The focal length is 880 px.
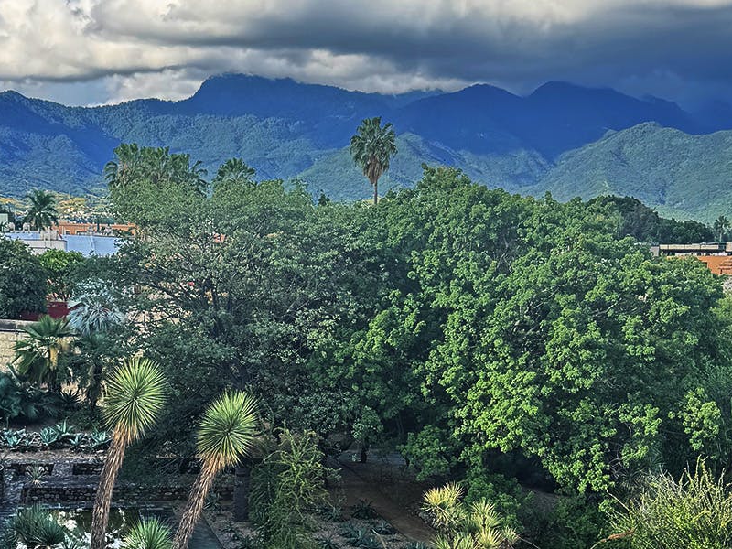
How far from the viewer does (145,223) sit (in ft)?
66.9

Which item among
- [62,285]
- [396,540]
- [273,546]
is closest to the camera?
[273,546]

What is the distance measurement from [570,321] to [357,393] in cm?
484

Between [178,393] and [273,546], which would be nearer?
[273,546]

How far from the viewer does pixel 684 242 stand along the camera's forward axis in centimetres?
8024

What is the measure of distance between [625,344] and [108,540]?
11.0 metres

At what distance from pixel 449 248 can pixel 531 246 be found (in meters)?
1.92

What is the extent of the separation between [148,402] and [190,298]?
23.7 ft

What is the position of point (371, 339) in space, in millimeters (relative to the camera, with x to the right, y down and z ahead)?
(106, 1388, 18725)

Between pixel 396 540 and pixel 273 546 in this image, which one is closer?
pixel 273 546

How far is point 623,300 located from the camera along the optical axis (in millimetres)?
19088

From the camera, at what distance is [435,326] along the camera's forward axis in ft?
65.7

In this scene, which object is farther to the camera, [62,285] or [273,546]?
[62,285]

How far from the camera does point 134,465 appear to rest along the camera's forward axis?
18978 millimetres

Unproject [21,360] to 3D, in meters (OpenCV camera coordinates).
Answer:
(-10.70, 2.66, 27.17)

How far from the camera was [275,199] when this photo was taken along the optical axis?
20414 mm

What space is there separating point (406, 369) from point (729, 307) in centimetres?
1289

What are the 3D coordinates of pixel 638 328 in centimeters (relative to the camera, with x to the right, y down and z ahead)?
(576, 113, 1880)

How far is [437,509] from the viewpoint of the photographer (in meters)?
15.4

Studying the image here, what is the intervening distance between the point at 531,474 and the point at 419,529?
4.46m

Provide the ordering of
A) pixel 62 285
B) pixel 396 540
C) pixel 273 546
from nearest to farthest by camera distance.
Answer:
pixel 273 546 < pixel 396 540 < pixel 62 285

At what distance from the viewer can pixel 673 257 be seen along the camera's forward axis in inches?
995

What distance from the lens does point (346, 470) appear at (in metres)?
23.4
